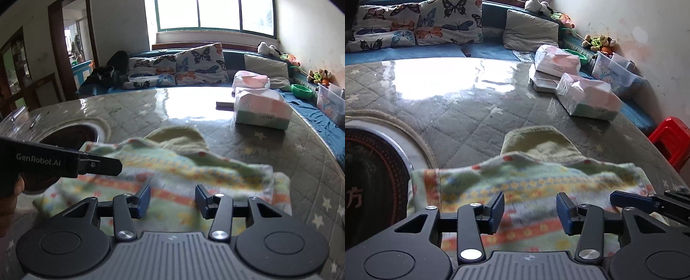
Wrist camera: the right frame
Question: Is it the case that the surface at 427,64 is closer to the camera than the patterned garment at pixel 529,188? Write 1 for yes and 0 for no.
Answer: 0

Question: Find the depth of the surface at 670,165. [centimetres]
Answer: 36.9 cm or so.

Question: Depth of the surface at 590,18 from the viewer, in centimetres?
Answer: It's about 186.7 cm away.

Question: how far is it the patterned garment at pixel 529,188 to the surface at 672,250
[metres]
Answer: roughly 0.155 m

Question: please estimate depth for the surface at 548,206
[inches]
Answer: About 7.2 in from the camera.

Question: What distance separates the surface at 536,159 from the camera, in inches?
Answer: Its depth is about 8.9 in.

